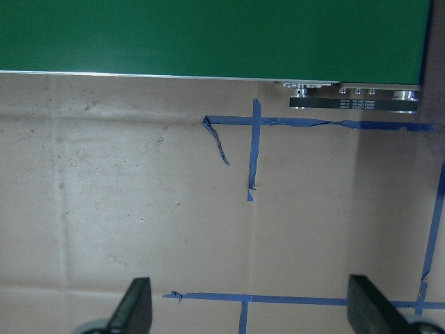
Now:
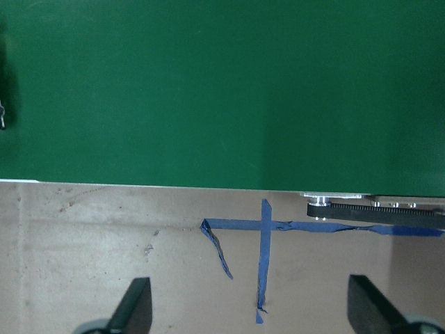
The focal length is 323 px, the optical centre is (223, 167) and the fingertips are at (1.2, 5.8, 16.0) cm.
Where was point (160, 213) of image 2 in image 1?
[169, 111]
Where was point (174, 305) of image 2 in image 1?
[182, 186]
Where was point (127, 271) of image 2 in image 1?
[143, 159]
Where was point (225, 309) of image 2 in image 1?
[223, 189]
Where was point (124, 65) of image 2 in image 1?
out of view
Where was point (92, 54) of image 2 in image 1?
out of view
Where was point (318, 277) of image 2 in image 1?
[298, 164]
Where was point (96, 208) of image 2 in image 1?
[116, 107]
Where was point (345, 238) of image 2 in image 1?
[320, 131]
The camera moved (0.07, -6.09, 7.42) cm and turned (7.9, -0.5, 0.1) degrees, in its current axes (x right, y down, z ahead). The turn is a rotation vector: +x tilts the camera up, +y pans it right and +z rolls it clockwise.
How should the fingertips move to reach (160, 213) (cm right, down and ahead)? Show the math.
Same point in image 1: (169, 111)
Lens distortion: small
Corrected for the turn = (169, 111) rotated by (-7.9, 0.5, -0.1) degrees = (173, 156)
Disparity in y = 156 - 213 = -57 px
Pixels from centre = 156 - 167 = -11 px
Depth = (focal length × move down - pixels from centre × move ahead) / disparity = (323 × (-6.09) - (-11) × 7.42) / (-57) = (-1967.07 - (-81.62)) / (-57) = -1885.45 / (-57) = 33.1 cm
Right of the camera = (x - centre x) × depth / focal length = (160 - 223) × 33.1 / 323 = -6.5 cm
Down from the camera = (y - centre y) × depth / focal length = (213 - 167) × 33.1 / 323 = 4.7 cm
Offset = (right, down, depth) - fingertips = (-6.5, 4.7, 33.1) - (1.2, 5.8, 16.0) = (-7.7, -1.1, 17.1) cm
Between the fingers? no
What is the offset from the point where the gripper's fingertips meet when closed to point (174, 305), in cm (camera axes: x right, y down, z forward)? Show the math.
Same point in image 1: (182, 186)
Lens distortion: small
Corrected for the turn = (182, 186) rotated by (-7.9, 0.5, -0.1) degrees = (184, 231)
Disparity in y = 231 - 305 = -74 px
Pixels from centre = 231 - 167 = 64 px
Depth = (focal length × move down - pixels from centre × move ahead) / disparity = (323 × (-6.09) - 64 × 7.42) / (-74) = (-1967.07 - 474.88) / (-74) = -2441.95 / (-74) = 33.0 cm
Right of the camera = (x - centre x) × depth / focal length = (174 - 223) × 33.0 / 323 = -5.0 cm
Down from the camera = (y - centre y) × depth / focal length = (305 - 167) × 33.0 / 323 = 14.1 cm
Offset = (right, down, depth) - fingertips = (-5.0, 14.1, 33.0) - (1.2, 5.8, 16.0) = (-6.2, 8.3, 17.0) cm
Between the fingers? no
